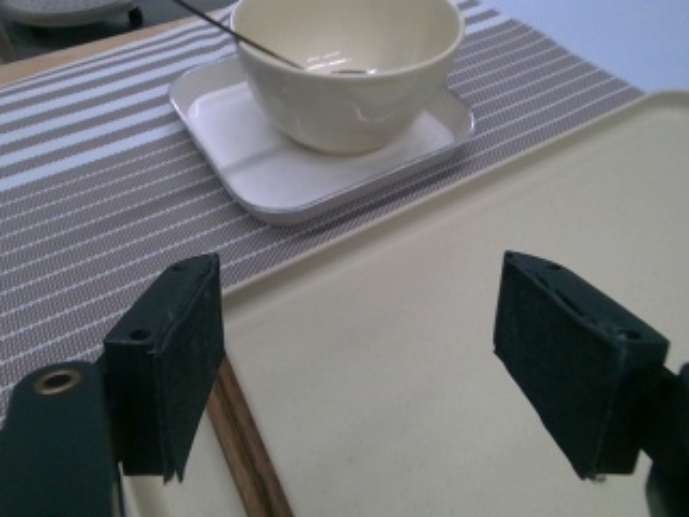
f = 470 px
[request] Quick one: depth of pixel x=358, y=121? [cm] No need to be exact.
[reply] Approx. 23cm.
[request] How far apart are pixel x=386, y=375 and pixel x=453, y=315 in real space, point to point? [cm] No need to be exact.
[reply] Approx. 4cm.
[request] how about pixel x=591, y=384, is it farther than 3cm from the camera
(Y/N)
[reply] Y.
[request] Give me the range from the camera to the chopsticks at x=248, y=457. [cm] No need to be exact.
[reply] Approx. 17cm.
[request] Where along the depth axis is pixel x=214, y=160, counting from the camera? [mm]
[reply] Approx. 247mm.
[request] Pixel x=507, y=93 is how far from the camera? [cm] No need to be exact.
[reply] Approx. 32cm.
